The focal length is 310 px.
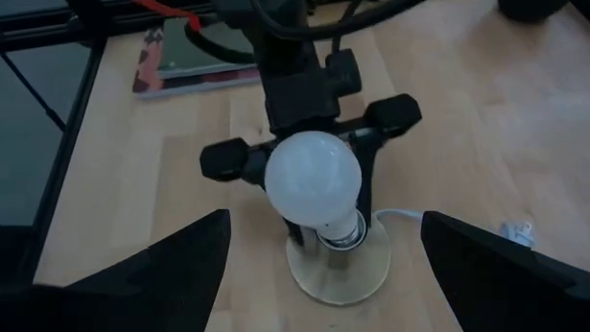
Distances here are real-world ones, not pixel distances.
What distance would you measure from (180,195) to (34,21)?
44.1 cm

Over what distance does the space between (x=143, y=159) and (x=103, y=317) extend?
1.205 ft

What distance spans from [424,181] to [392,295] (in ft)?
0.41

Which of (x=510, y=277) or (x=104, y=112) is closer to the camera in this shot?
(x=510, y=277)

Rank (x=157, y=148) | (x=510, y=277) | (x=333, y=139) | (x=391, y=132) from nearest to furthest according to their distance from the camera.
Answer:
(x=510, y=277) < (x=333, y=139) < (x=391, y=132) < (x=157, y=148)

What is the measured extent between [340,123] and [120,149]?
0.28 meters

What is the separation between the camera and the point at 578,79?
1.267ft

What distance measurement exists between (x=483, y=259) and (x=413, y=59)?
40.8cm

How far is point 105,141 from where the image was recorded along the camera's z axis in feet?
1.31

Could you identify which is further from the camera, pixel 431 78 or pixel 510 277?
pixel 431 78

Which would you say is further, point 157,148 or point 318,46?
point 318,46

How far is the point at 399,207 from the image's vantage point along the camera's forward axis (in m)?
0.32

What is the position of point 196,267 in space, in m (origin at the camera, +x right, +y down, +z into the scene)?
(-0.026, 0.026, 0.081)

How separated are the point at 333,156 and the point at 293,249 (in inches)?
6.10

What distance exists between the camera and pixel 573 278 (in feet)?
0.20

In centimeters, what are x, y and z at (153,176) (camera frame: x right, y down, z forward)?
(-16.7, 1.2, 36.7)

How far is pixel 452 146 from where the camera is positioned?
0.35m

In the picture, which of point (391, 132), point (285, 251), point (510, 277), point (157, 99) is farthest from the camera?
point (157, 99)

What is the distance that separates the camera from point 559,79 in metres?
0.39

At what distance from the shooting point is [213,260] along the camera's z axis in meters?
0.09

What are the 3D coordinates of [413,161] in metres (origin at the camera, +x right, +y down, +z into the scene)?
(0.131, -0.005, 0.347)

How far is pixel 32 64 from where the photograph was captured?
19.44 inches

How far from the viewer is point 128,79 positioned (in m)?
0.46
